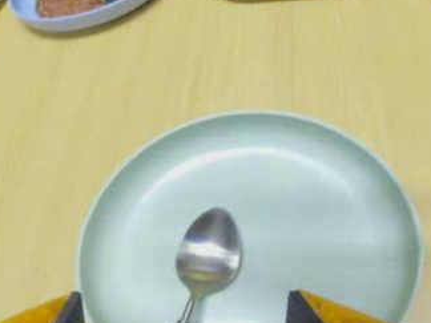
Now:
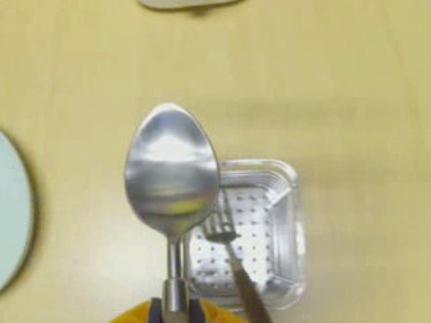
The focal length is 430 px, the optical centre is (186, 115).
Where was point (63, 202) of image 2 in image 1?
out of view
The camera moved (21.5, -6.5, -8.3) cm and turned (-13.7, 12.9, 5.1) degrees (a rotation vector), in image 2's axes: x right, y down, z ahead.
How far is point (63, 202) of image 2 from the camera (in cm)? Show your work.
In image 1: out of view, so can't triangulate
Depth ≈ 35.4 cm
